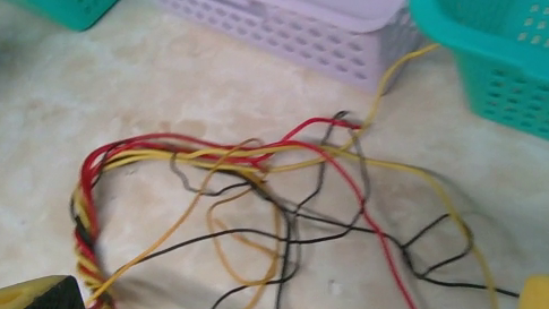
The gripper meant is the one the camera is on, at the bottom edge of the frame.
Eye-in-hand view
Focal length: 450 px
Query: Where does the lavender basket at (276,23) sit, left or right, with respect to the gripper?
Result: left
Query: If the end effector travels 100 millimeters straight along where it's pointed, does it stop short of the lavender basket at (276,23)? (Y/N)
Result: Y
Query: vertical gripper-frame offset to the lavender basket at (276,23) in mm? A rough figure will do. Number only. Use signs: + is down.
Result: -10
